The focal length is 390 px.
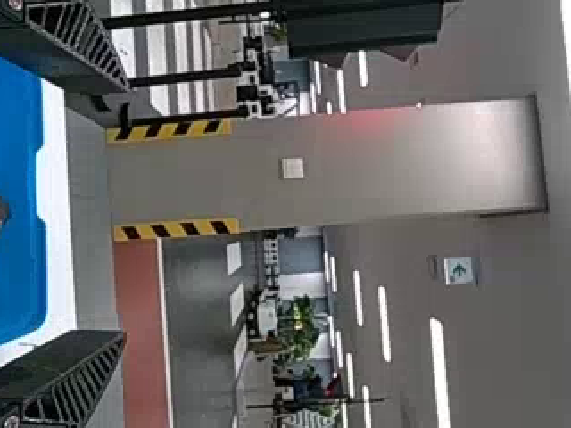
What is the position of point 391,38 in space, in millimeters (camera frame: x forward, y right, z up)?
(1795, 491, 817)

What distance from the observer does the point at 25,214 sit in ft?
1.324

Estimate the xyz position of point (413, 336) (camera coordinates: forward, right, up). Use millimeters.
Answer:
(5202, 1699, -1636)

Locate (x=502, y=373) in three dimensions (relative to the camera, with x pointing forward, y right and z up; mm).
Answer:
(3041, 1686, -1247)

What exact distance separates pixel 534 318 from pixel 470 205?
3.066 feet

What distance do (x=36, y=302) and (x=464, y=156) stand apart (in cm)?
244.6

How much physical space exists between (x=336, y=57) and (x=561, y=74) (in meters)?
1.297

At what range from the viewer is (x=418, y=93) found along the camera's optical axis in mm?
4332

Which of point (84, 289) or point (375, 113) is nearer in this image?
point (84, 289)

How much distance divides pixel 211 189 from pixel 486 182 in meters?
1.679

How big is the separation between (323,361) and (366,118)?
920.4 centimetres

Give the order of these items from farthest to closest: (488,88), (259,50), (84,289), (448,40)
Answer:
(259,50) > (448,40) > (488,88) > (84,289)

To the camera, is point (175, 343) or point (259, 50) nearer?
point (175, 343)

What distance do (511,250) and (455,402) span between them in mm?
2004

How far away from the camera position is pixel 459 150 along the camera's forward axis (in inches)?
93.95

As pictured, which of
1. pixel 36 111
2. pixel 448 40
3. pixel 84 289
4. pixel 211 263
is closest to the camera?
pixel 36 111

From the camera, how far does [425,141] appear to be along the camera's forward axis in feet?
7.850

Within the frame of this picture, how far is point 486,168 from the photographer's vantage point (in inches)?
93.62

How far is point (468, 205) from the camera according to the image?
2366 mm

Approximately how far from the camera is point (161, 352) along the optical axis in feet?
10.835

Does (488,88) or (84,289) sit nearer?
(84,289)

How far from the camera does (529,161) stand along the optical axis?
237.7 centimetres

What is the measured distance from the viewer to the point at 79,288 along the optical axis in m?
1.964
